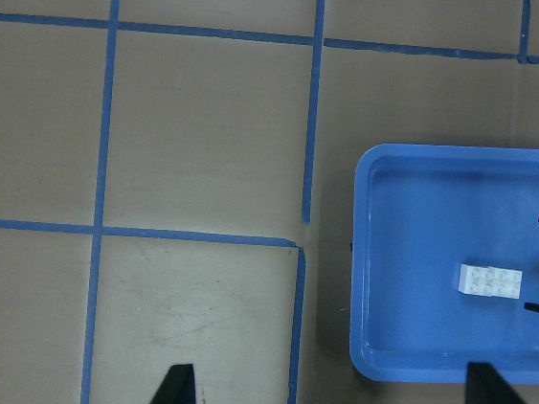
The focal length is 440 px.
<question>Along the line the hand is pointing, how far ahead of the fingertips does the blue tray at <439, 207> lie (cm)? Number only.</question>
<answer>37.5</answer>
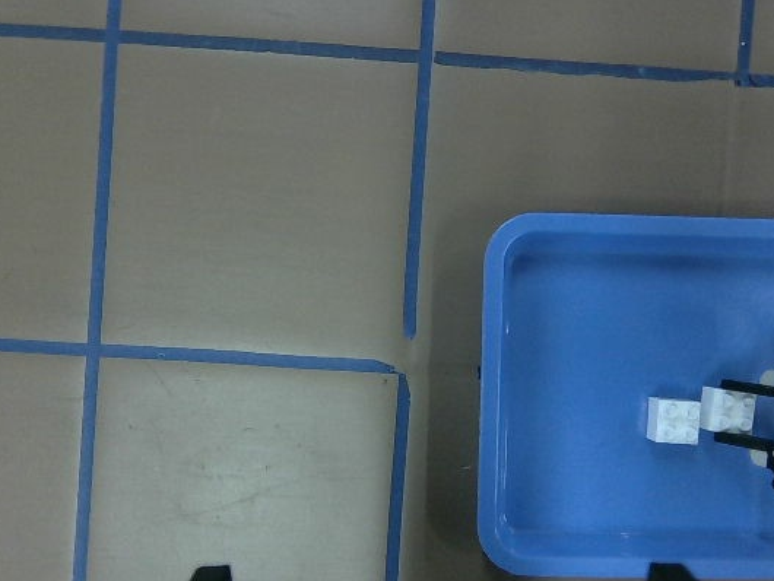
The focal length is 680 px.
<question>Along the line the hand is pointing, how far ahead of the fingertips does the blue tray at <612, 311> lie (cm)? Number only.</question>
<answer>37.3</answer>
